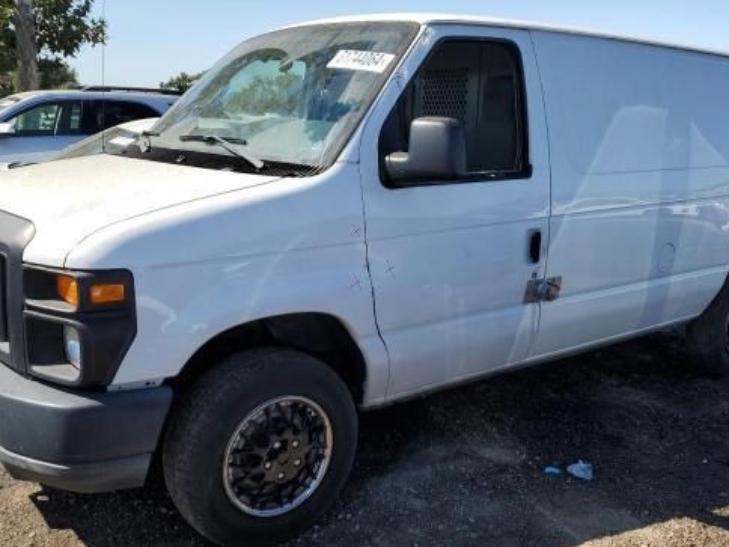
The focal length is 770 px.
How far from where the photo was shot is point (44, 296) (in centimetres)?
269

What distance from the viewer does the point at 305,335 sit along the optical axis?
3319 millimetres

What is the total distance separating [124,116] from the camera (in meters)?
9.56

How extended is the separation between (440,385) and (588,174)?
4.57 feet

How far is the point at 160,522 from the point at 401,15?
8.40ft

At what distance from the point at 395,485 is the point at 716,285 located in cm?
282

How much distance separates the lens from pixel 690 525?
3506 mm

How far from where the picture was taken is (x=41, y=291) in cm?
269

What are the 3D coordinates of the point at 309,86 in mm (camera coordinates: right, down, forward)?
(-253, -861, 3554)

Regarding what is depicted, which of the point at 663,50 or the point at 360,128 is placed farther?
the point at 663,50

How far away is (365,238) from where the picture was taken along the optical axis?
319 cm

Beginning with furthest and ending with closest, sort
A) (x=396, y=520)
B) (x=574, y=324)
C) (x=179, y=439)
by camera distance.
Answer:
1. (x=574, y=324)
2. (x=396, y=520)
3. (x=179, y=439)

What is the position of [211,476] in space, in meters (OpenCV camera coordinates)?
(-0.58, 0.78, 2.93)

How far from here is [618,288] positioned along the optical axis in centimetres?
439

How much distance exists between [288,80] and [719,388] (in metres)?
3.77

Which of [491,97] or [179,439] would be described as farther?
[491,97]

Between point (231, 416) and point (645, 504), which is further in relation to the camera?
point (645, 504)

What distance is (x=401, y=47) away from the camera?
342 cm

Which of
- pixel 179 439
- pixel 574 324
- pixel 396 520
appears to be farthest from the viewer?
pixel 574 324

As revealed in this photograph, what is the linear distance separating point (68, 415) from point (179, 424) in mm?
425

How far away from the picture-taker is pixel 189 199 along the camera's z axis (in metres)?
2.86

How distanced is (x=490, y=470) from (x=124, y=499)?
1801 millimetres

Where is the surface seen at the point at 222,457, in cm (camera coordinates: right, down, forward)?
(-54, 70, 294)
